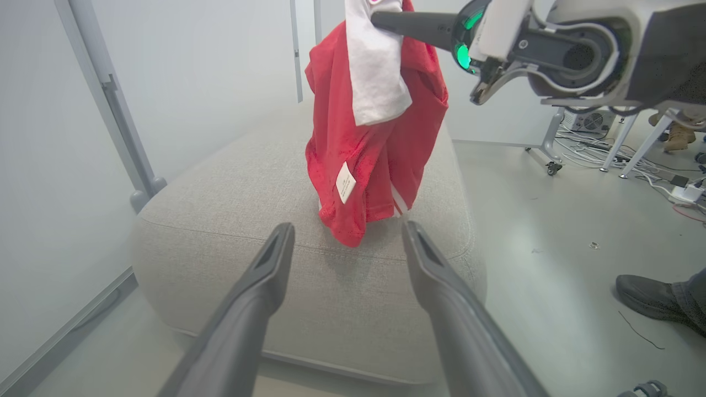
Query: For this image, determine the depth of pixel 533,172. (Unit: millimeters) Format: JSON
Result: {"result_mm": 1290}
Query: Give the depth of the seat at pixel 249,199 relative to the camera. (Unit: millimeters) Format: JSON
Result: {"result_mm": 406}
Query: distance from the seat at pixel 249,199 to pixel 262,186 (millimeters)? Format: JSON
Result: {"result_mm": 33}
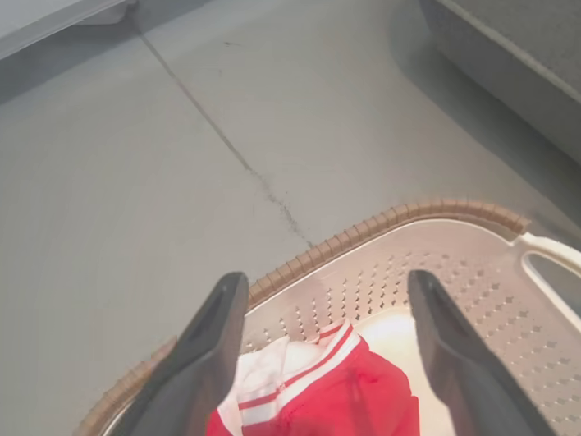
Query: For this image, determine the depth of pixel 16,16. (Unit: millimeters) Format: JSON
Result: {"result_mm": 468}
Query: Give the depth of pixel 130,358 relative to the camera. (Unit: millimeters) Format: JSON
Result: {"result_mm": 376}
Query: distance from pixel 16,16 to pixel 16,87 (millimeters)? Format: JSON
Result: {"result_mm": 107}
